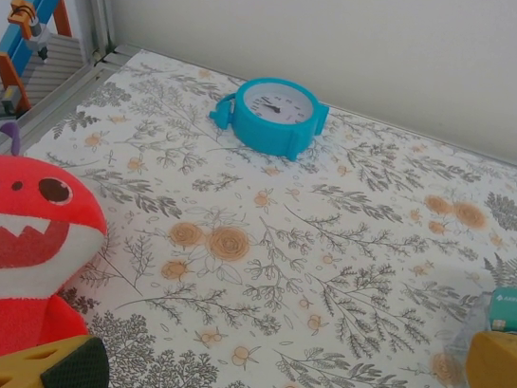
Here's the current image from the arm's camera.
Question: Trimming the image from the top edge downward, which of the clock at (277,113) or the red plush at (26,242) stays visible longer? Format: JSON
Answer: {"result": "the red plush"}

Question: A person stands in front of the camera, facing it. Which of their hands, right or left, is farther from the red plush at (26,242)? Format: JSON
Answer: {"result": "left"}

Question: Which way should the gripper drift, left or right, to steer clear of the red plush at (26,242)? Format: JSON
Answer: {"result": "right"}

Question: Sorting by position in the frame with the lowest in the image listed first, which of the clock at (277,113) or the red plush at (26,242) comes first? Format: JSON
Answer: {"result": "the red plush"}

